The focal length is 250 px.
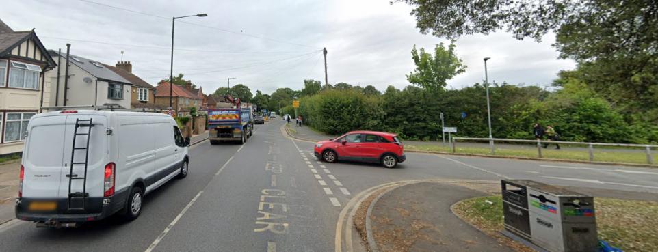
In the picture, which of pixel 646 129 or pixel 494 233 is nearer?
pixel 494 233

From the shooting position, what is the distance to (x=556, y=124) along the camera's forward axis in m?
20.5

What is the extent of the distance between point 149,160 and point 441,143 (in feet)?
69.1

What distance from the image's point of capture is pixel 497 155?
1404 centimetres

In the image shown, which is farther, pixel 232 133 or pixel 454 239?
pixel 232 133

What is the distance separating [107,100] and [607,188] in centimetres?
3474

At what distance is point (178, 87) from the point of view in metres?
49.8

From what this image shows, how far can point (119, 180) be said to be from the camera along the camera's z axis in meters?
4.29

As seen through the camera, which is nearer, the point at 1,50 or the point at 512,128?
the point at 1,50

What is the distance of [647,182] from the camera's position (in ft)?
28.6

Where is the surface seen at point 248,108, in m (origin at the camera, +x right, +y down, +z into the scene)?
(-7.06, -1.50, 22.36)

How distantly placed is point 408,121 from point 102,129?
22.4 meters

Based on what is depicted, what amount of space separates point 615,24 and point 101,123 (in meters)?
8.78

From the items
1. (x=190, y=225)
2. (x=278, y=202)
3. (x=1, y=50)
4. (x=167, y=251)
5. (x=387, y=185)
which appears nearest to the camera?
(x=167, y=251)

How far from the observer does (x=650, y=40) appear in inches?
159

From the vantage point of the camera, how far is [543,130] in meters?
18.4

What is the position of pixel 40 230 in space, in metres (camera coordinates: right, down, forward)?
(-4.76, 1.73, 4.20)

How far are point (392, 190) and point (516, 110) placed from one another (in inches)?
816

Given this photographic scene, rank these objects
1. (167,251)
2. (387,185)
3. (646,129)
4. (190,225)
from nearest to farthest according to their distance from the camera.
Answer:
(167,251) → (190,225) → (387,185) → (646,129)

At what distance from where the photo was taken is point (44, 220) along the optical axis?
3.84 m

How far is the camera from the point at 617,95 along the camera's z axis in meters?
4.65

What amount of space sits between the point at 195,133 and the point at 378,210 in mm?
24265

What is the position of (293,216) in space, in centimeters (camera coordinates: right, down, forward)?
(-68, 176, 492)
